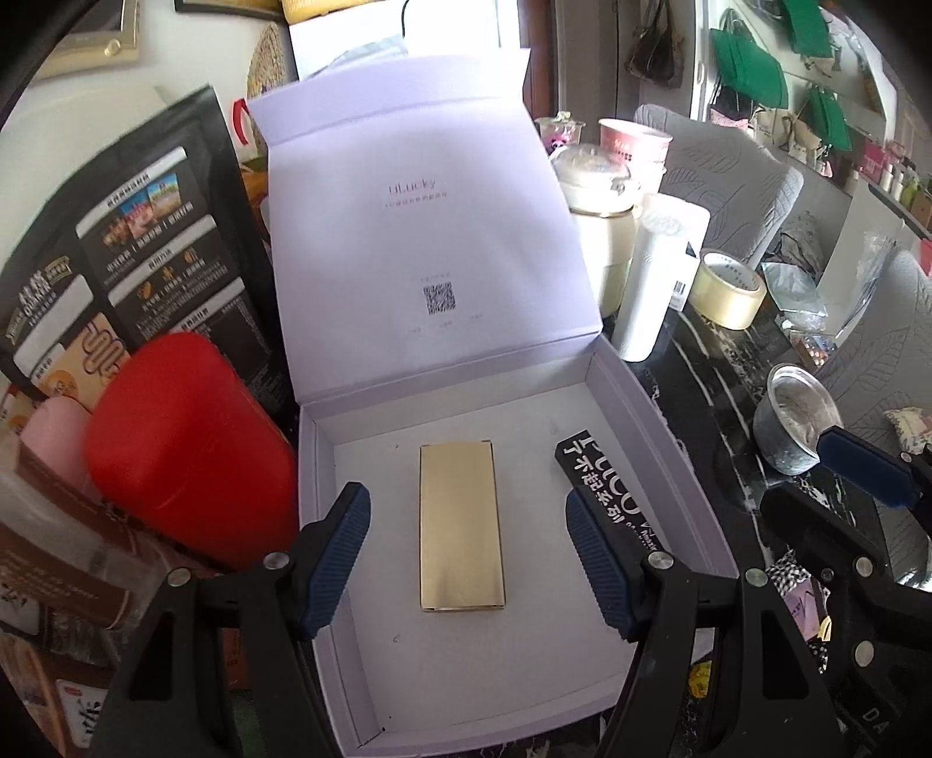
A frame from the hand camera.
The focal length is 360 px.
Q: Before the grasp: does the gold box fit within a 2 cm grip aperture?
A: nope
Q: How long would a straight line from the red canister at (182, 448) to the gold box at (461, 540) be? A rough figure will do.
A: Around 15 cm.
Q: Nearer to camera: the gold box, or the red canister?
A: That's the red canister.
